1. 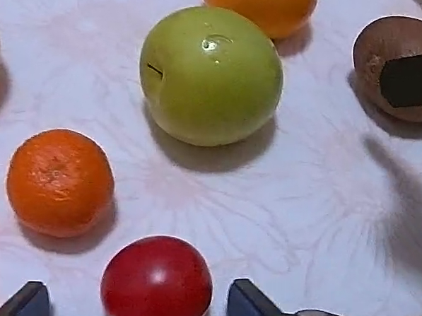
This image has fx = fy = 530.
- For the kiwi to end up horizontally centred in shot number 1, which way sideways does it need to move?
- Left
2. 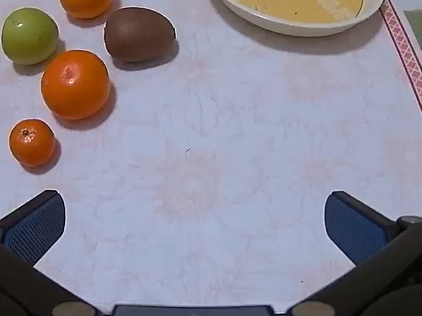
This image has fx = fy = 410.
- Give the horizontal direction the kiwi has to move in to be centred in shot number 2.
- Right
